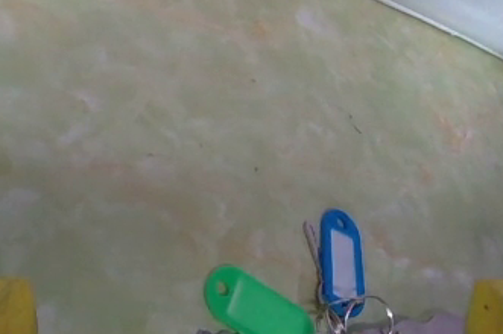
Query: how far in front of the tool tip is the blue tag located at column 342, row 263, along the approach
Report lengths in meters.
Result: Approximately 0.117 metres.
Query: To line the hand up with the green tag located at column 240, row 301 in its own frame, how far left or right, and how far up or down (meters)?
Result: Left by 0.004 metres; down by 0.101 metres.
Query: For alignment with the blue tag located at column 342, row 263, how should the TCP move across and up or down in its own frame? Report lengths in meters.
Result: Right by 0.039 metres; down by 0.118 metres.
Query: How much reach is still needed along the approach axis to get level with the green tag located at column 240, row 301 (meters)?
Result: Approximately 0.081 metres.
